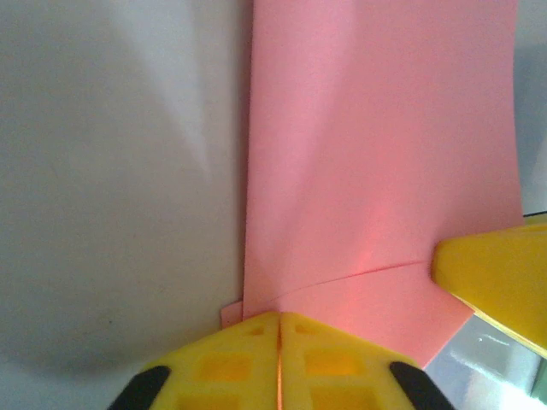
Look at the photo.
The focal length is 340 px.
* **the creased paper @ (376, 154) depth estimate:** 10.0 cm
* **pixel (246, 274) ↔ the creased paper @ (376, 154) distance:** 5.2 cm
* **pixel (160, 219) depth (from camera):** 6.9 cm
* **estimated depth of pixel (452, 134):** 11.7 cm
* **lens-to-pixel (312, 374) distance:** 6.5 cm
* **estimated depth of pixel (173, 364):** 6.4 cm
